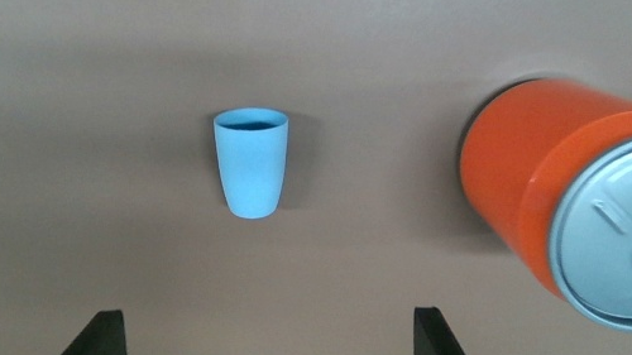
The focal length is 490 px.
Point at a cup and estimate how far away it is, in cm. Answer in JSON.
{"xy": [250, 133], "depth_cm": 49.2}
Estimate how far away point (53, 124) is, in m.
0.56
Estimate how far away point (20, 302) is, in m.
0.62
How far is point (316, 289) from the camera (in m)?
0.61
